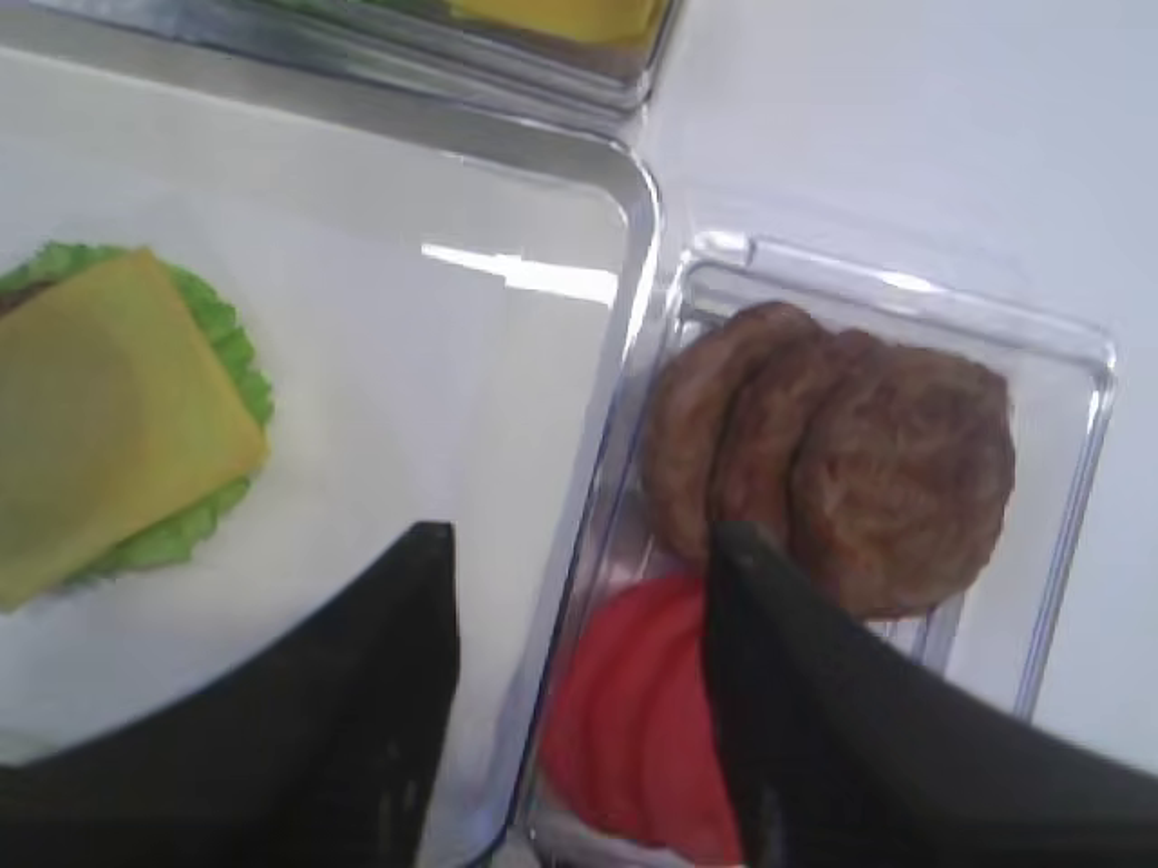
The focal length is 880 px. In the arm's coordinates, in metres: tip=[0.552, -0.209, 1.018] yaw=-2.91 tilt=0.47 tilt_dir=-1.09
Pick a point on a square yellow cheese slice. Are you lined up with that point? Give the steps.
Square yellow cheese slice: at (100, 416)
Where the gripper would land: (637, 524)
Error right in the picture ≈ -0.163 m
Error up in the picture ≈ 0.031 m
Picture right, in the arm's axes = (cos(yaw), sin(yaw)) = (cos(-2.91), sin(-2.91)) = (-0.973, -0.230)
Picture up, in the arm's axes = (-sin(yaw), cos(yaw)) = (0.230, -0.973)
Move = error right · picture right + error up · picture up = -0.163 · (-0.973, -0.230) + 0.031 · (0.230, -0.973) = (0.166, 0.007) m
Goal = tip + move = (0.552, -0.209) + (0.166, 0.007) = (0.718, -0.202) m
Length of the move = √(0.166² + 0.007²) = 0.166 m
Lined up (within 0.02 m)? 0.166 ≥ 0.02, so no
